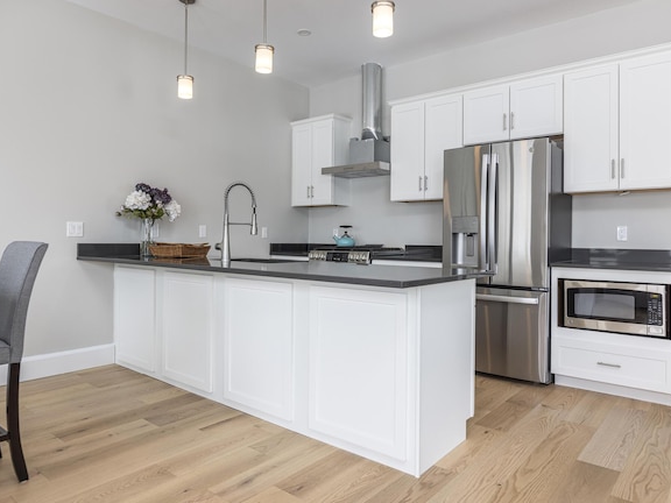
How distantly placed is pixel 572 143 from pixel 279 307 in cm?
245

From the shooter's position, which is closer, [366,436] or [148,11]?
[366,436]

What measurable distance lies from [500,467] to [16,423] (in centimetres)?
205

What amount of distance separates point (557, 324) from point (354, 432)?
187 centimetres

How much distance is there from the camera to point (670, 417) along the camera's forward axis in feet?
9.14

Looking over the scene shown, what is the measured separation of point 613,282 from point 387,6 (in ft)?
7.44

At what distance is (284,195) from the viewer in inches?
213

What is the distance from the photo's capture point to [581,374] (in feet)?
10.8

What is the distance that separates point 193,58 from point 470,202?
2.79 metres

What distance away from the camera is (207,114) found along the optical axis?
182 inches

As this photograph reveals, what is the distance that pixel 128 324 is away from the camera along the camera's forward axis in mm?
3789

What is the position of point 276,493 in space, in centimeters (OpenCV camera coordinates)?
(-23, 96, 195)

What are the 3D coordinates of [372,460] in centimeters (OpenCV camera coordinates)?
(17, 94, 221)

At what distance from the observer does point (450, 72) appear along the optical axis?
4553 mm

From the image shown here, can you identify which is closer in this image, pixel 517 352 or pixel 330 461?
pixel 330 461

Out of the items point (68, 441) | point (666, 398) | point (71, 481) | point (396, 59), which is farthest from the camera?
point (396, 59)

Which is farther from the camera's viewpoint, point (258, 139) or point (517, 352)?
point (258, 139)

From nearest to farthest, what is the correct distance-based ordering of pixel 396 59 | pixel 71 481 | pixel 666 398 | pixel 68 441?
1. pixel 71 481
2. pixel 68 441
3. pixel 666 398
4. pixel 396 59

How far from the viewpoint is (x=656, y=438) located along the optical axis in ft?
8.17

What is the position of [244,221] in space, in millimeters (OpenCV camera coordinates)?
(-917, -298, 4946)

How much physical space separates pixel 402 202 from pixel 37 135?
118 inches

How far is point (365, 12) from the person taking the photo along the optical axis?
375 cm

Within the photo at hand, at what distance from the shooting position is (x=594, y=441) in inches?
96.3
